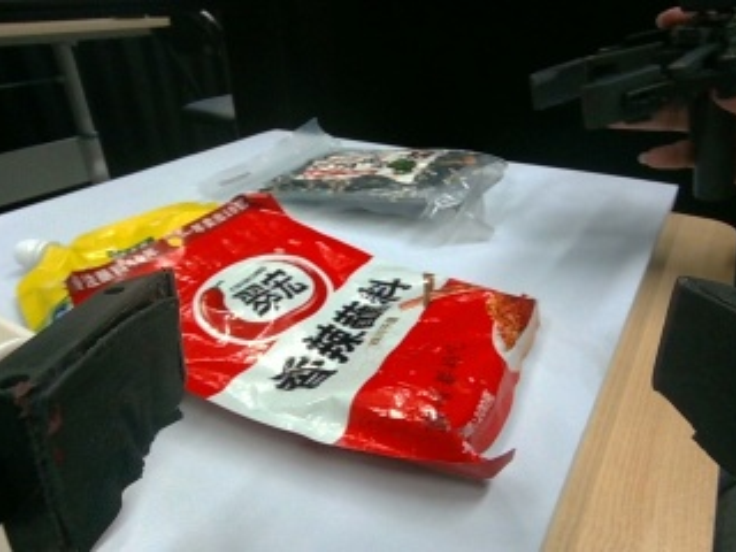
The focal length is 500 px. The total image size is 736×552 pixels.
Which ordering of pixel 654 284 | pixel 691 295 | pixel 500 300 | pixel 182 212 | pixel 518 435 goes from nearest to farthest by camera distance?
pixel 691 295 < pixel 518 435 < pixel 500 300 < pixel 654 284 < pixel 182 212

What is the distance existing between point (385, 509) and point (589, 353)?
0.14 meters

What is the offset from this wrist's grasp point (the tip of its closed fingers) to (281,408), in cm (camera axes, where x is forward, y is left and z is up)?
(9.2, 4.6, -4.7)

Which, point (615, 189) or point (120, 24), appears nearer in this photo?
point (615, 189)

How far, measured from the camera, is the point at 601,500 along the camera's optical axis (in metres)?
0.21

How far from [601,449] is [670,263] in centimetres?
21.1

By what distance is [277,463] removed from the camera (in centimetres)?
20.3

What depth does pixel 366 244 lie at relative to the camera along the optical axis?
1.233ft

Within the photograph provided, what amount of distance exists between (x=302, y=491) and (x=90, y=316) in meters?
0.14

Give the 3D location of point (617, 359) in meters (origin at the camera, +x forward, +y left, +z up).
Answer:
(0.285, -0.144, -0.048)

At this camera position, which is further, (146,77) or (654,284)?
(146,77)

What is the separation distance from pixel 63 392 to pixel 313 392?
0.16m

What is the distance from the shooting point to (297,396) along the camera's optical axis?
0.21 m

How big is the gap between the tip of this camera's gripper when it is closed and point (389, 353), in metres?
0.12

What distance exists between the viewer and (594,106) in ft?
0.91

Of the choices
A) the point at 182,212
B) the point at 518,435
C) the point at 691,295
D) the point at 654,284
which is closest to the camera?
the point at 691,295

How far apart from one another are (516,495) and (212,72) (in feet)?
7.27

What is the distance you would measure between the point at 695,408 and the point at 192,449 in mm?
187

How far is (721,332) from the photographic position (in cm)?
7.7

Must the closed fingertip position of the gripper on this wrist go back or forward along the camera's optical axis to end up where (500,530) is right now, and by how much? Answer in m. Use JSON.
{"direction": "forward", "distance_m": 0.062}

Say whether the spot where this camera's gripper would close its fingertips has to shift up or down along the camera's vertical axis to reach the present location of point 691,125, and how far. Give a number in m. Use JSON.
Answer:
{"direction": "up", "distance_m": 0.104}

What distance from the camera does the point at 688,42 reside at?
0.954ft

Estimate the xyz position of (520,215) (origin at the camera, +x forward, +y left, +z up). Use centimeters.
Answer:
(41.7, -12.8, 5.1)

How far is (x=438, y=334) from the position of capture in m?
0.24

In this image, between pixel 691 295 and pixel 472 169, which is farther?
pixel 472 169

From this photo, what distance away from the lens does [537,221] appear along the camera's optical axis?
403 millimetres

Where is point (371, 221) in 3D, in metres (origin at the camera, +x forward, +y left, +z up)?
(0.412, -0.003, 0.044)
